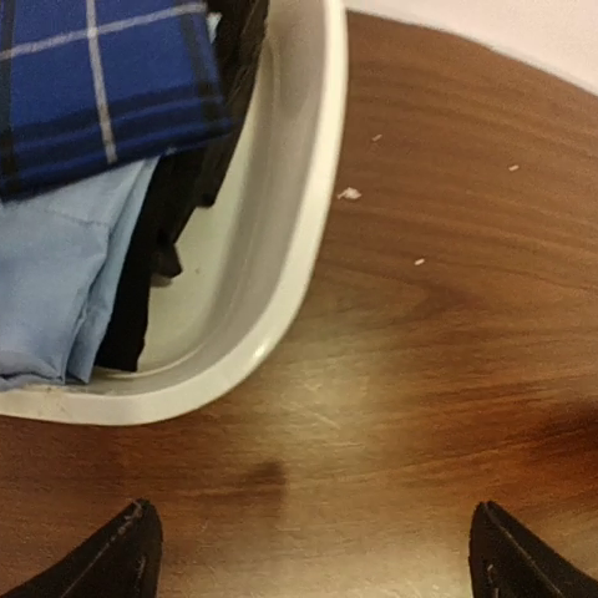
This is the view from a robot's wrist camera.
To tow the light blue cloth located at x=8, y=289 closer to the centre of the photo, which side of it should the rope be tied to, left or right? -> right
If this photo were flipped left to right, which half would the part of the light blue cloth located at x=8, y=289 appear in, right or left? -> right
